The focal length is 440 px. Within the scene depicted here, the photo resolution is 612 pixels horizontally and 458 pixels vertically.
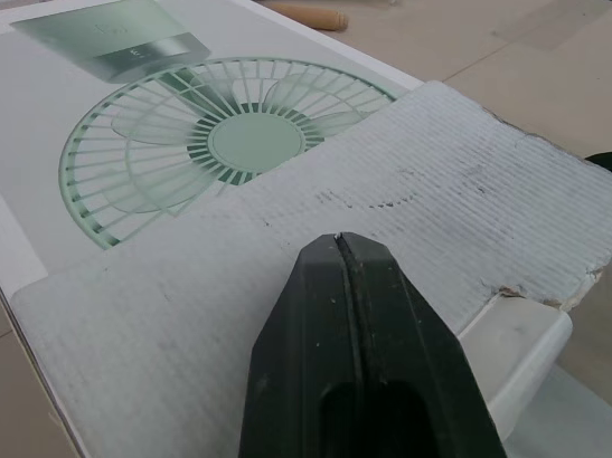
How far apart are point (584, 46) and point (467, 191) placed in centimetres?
39.3

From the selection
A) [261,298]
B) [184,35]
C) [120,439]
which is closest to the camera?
[120,439]

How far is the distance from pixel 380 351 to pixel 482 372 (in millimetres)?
38

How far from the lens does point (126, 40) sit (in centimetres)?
18.2

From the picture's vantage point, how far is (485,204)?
0.120m

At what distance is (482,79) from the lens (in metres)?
0.347

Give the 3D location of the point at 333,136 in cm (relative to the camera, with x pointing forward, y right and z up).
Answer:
(13.8, 0.9, 2.9)

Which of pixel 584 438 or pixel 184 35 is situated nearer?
pixel 584 438

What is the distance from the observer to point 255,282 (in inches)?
3.96

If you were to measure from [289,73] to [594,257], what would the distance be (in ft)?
0.388

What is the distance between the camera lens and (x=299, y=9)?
1.285 ft

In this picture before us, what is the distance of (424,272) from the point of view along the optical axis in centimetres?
10.4

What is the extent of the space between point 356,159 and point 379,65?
0.210ft

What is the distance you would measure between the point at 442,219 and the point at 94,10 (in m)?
0.185

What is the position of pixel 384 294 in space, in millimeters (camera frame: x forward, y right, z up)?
(72, 13, -11)

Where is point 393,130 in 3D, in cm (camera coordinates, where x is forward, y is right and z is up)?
(14.4, 2.9, 3.2)

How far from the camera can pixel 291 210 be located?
11.6 centimetres

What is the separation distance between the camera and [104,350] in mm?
87

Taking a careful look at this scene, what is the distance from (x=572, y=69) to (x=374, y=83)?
0.298m

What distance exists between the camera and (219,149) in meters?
0.131

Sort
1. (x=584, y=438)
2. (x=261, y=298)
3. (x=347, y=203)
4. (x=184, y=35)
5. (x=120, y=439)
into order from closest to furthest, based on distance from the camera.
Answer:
(x=120, y=439) < (x=261, y=298) < (x=347, y=203) < (x=584, y=438) < (x=184, y=35)

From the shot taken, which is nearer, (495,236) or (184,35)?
(495,236)

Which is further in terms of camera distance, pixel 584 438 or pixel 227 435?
pixel 584 438
